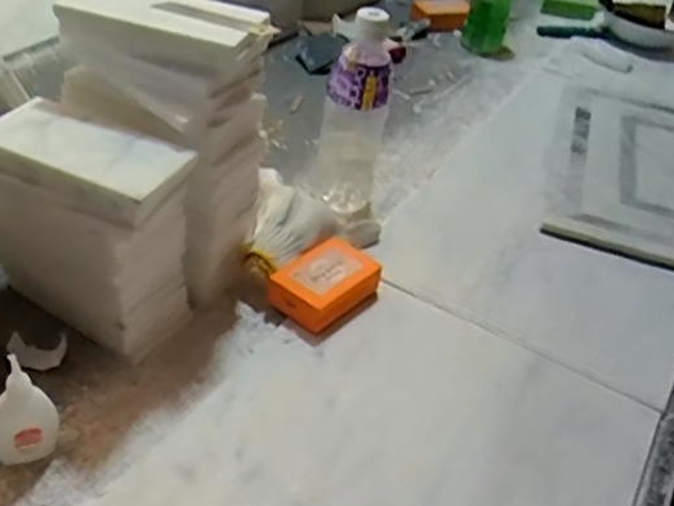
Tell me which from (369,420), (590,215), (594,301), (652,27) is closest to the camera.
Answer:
(369,420)

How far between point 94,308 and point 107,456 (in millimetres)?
120

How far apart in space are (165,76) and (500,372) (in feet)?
1.203

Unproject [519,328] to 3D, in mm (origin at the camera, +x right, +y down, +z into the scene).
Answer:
(166, 70, 718)

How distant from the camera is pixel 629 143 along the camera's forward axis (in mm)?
1026

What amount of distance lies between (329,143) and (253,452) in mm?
384

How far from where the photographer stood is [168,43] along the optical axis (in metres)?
0.571

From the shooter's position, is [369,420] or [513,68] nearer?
[369,420]

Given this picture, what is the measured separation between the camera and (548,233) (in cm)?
83.2

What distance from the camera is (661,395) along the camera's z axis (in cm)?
66.9

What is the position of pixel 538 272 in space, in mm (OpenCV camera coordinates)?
(203, 20, 801)

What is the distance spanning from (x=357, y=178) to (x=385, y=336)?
9.06 inches

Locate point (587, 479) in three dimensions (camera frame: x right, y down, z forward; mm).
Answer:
(184, 168, 583)

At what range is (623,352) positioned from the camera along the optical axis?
0.699 meters

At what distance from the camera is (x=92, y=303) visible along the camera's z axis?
1.956ft

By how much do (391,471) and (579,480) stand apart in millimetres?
146

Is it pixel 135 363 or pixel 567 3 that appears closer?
pixel 135 363

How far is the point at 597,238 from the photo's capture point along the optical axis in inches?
32.37

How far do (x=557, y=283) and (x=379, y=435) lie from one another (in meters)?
0.306

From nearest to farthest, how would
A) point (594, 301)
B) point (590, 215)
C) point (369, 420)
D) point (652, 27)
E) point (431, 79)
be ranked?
point (369, 420) < point (594, 301) < point (590, 215) < point (431, 79) < point (652, 27)

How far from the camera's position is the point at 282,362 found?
24.66 inches

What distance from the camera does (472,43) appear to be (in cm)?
137.6
